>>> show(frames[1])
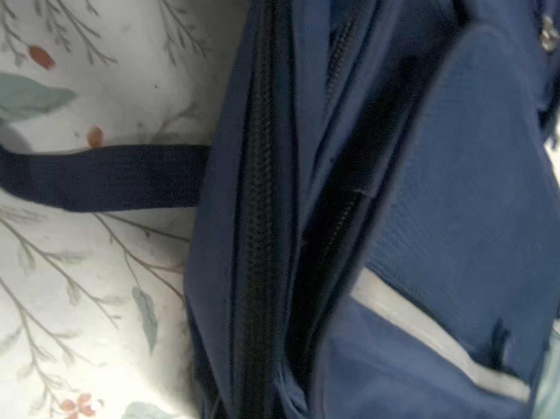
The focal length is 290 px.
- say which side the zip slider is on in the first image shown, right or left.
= right
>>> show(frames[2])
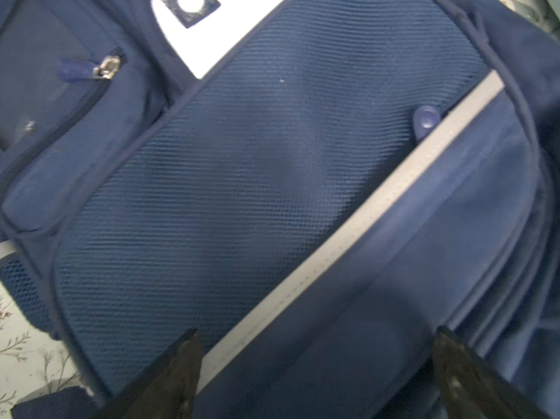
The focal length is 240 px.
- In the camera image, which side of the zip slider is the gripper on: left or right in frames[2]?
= right
